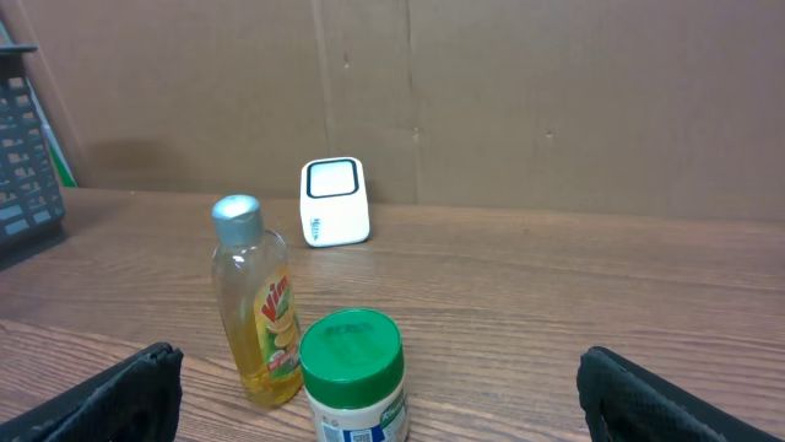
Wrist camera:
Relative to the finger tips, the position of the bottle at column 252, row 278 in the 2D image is higher.
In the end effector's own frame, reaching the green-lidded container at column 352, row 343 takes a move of 2.4 cm to the left, 10.4 cm down and 12.4 cm forward.
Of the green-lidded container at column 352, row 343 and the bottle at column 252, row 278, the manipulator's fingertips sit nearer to the green-lidded container.
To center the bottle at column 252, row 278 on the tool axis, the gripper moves 9.4 cm to the left and 7.8 cm down.
